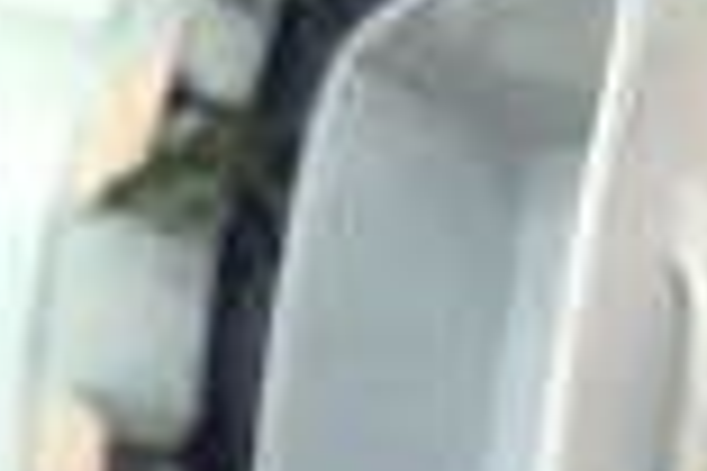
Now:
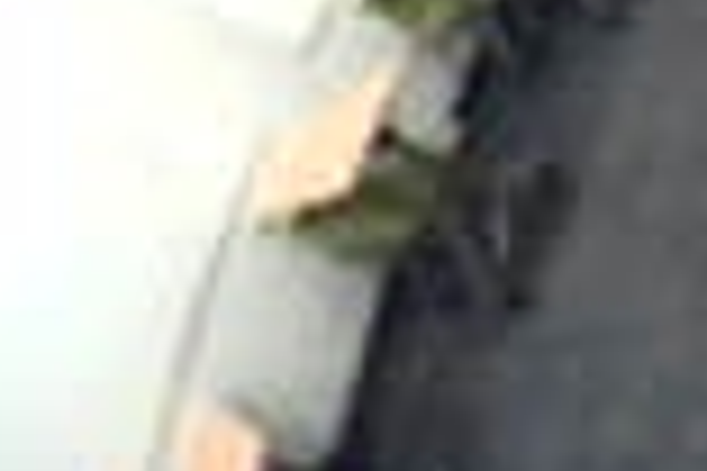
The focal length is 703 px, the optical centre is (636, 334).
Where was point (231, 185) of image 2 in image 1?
[54, 176]
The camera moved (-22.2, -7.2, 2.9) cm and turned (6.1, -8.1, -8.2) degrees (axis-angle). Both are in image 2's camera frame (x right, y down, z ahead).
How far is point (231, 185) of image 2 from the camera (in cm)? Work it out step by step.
Match in image 1: (54, 176)
Lens distortion: too large to triangulate
Estimated depth ~ 247.7 cm
